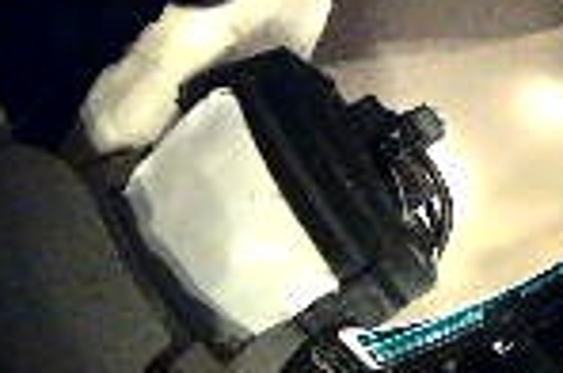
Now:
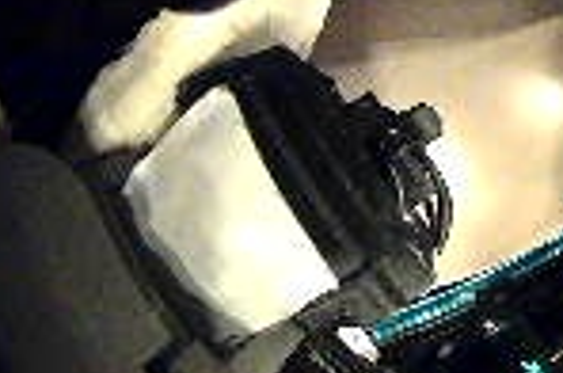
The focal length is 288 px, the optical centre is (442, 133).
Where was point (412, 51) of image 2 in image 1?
[414, 55]
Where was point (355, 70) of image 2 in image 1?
[357, 73]
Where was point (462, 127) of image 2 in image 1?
[466, 134]
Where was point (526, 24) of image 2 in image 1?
[530, 31]
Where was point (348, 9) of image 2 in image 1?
[349, 12]
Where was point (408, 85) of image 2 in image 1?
[410, 89]
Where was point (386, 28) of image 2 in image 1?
[387, 32]
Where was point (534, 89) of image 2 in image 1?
[538, 96]
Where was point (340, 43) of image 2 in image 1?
[341, 46]
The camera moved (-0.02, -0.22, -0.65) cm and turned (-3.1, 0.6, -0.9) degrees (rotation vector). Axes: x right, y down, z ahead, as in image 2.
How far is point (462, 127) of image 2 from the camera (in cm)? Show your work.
Same point in image 1: (466, 134)
Lens distortion: small
Without the rotation = (466, 134) rotated by (3.1, -0.6, 0.9) degrees = (463, 119)
Shift in y = 119 - 127 = -8 px, too small to triangulate
Depth by eye ≈ 16.8 cm
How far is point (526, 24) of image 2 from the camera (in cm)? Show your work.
Same point in image 1: (530, 31)
Lens distortion: too large to triangulate
Depth by eye ≈ 16.5 cm
